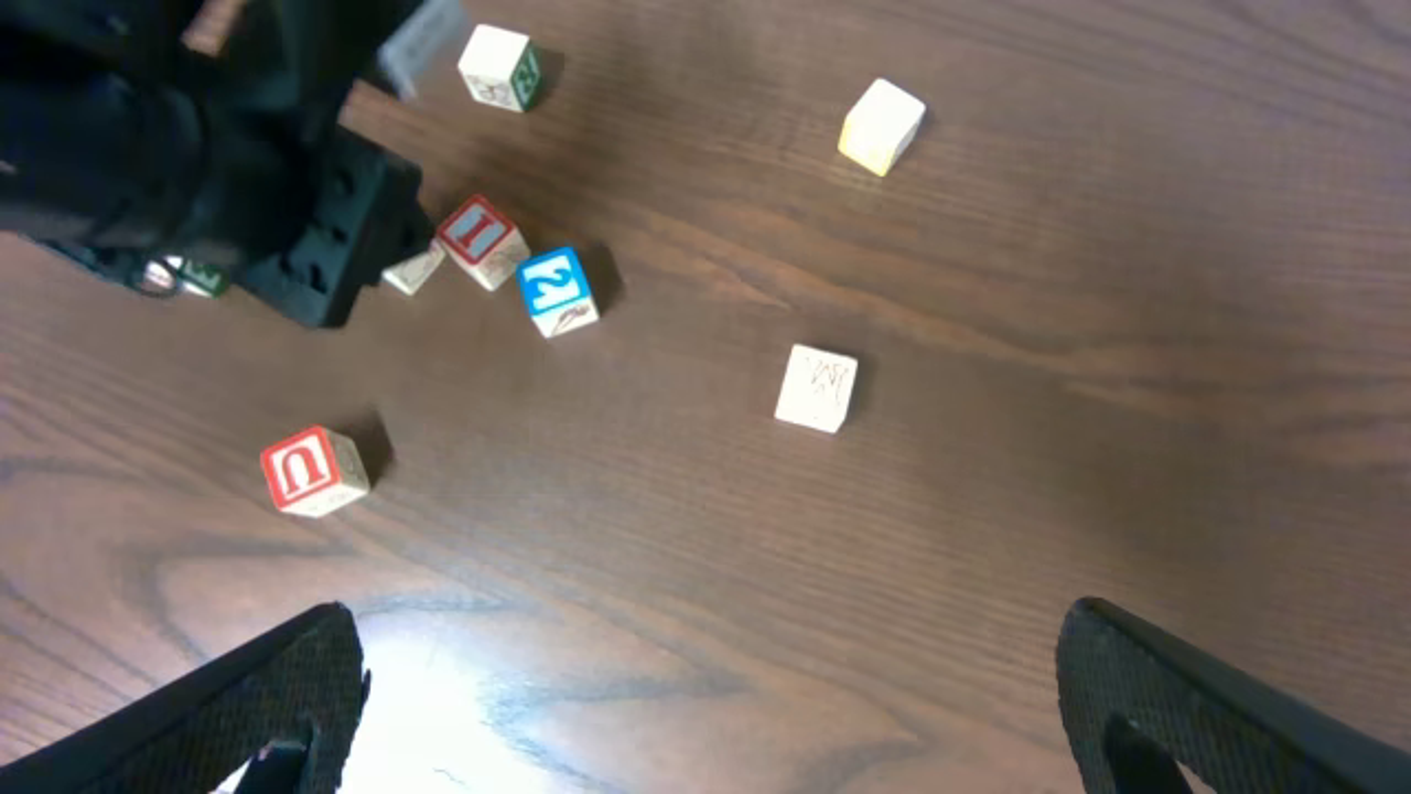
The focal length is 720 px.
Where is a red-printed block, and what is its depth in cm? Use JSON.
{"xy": [316, 475], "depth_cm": 31.9}
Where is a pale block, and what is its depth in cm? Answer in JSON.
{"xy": [816, 395], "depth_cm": 32.4}
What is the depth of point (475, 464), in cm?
35.0
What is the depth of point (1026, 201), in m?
0.380
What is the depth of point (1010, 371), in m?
0.354
